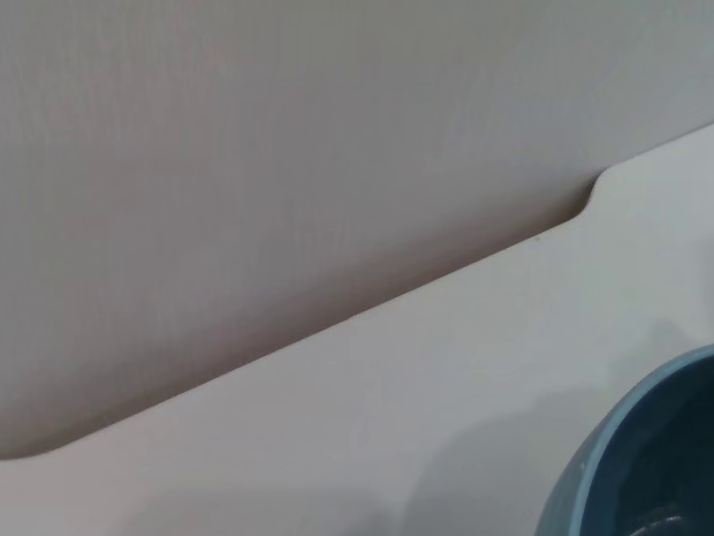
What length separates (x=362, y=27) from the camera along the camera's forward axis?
25.5cm

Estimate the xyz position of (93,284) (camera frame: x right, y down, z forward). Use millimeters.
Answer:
(-100, 6, 269)

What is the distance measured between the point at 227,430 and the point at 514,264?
0.176 m

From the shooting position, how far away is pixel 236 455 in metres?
0.292

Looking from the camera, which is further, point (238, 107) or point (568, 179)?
point (568, 179)

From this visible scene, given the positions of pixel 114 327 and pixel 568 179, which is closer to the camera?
pixel 114 327

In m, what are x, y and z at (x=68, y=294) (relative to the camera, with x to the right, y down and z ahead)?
(-0.109, 0.010, 0.266)

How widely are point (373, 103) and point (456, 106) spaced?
4.9 centimetres

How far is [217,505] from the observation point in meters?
0.277

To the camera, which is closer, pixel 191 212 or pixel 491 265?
pixel 191 212

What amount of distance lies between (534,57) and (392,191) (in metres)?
0.089

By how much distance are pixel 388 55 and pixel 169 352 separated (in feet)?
0.531

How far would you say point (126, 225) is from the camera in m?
0.258

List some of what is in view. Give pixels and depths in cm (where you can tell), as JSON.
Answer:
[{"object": "grey wall", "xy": [279, 142], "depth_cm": 27.1}, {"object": "blue bowl", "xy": [635, 463]}]

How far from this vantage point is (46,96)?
20.9cm

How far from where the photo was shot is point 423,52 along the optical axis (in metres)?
0.281

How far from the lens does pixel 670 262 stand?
1.275 ft

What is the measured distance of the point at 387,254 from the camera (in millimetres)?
363
